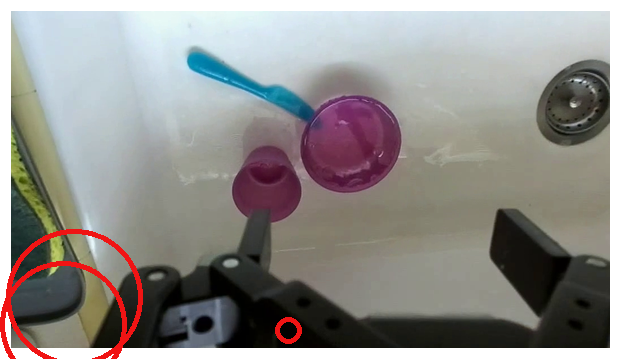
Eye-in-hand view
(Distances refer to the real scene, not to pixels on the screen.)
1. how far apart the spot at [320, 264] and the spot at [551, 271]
around 45.8 cm
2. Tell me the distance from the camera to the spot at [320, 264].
around 57.2 cm
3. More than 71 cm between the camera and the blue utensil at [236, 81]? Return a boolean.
false
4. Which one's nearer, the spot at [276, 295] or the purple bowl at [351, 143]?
the spot at [276, 295]
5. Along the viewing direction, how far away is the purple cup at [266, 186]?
around 51.5 cm
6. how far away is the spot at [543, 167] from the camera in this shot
around 57.5 cm
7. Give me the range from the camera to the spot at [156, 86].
around 46.9 cm
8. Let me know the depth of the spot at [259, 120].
around 50.5 cm
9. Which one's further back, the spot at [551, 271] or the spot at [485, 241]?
the spot at [485, 241]
